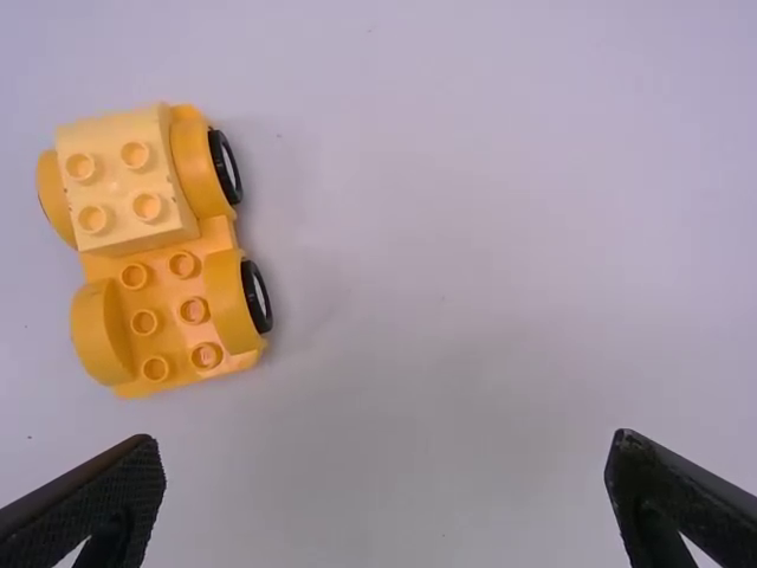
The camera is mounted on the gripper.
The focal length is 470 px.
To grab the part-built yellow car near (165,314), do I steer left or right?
Left.
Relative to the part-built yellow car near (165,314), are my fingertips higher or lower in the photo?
Lower.
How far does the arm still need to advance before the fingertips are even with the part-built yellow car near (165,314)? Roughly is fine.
0.07 meters.
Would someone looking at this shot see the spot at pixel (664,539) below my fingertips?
Yes.
